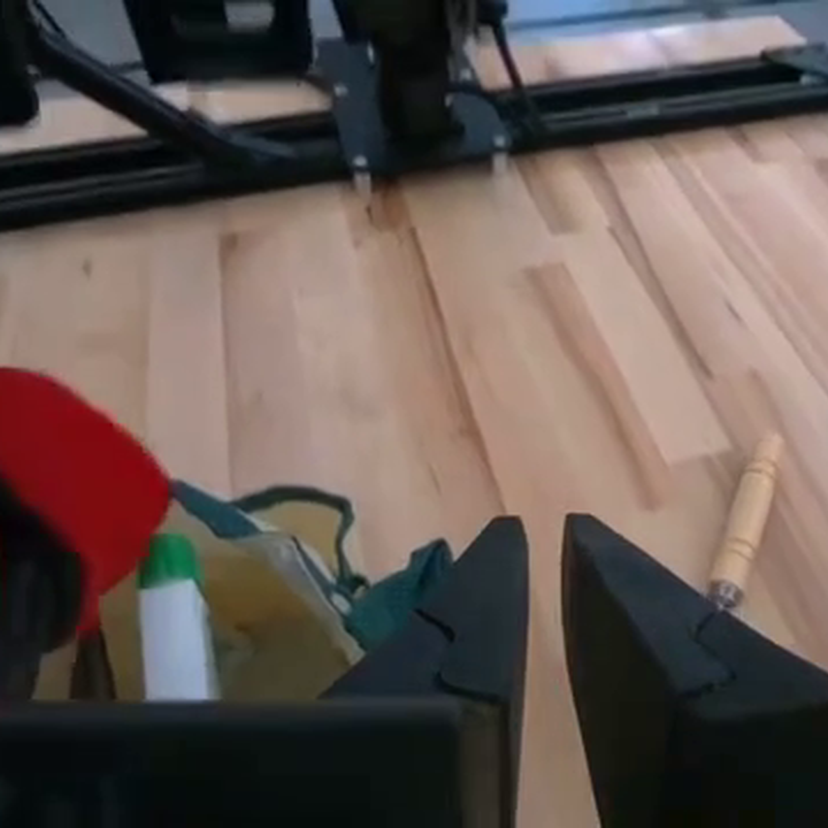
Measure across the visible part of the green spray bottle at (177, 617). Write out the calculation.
Actual size ≈ 1.7 cm
Endpoints: (138, 620), (207, 616)
Size in the image = √((207 − 138)² + (620 − 616)²) = 69 px
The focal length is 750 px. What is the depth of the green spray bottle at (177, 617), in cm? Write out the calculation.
Distance from the camera = focal length × actual size ÷ size in the image = 750 × 1.7 ÷ 69 = 18.5 cm
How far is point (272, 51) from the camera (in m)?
0.175
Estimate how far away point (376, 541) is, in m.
0.380
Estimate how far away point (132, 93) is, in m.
0.491
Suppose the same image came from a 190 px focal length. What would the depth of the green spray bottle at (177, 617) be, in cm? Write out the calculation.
Distance from the camera = focal length × actual size ÷ size in the image = 190 × 1.7 ÷ 69 = 4.7 cm
